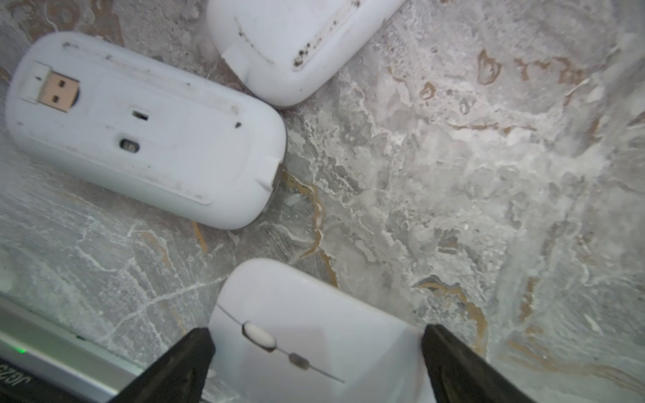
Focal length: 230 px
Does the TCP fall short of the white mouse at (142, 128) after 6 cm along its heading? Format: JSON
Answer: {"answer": false}
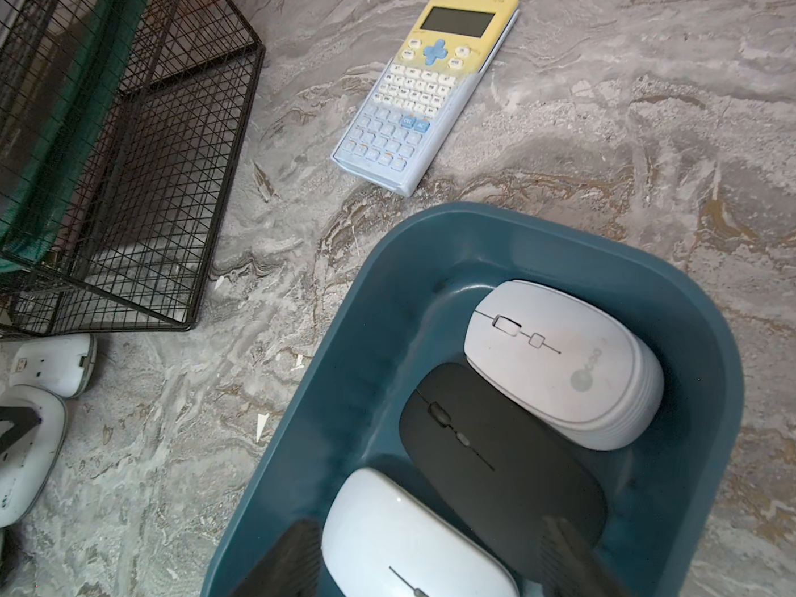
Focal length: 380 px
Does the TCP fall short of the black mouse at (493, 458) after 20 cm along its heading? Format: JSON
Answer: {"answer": false}
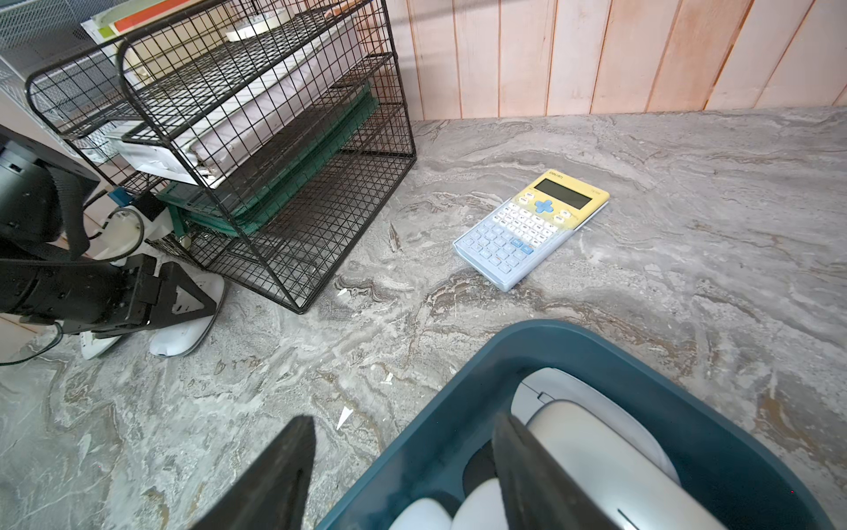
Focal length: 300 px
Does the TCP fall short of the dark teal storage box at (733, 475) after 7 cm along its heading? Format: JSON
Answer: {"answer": false}
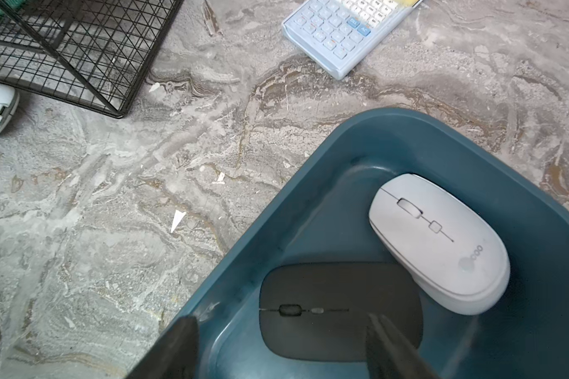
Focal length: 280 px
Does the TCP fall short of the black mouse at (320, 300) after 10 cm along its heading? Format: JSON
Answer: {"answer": false}
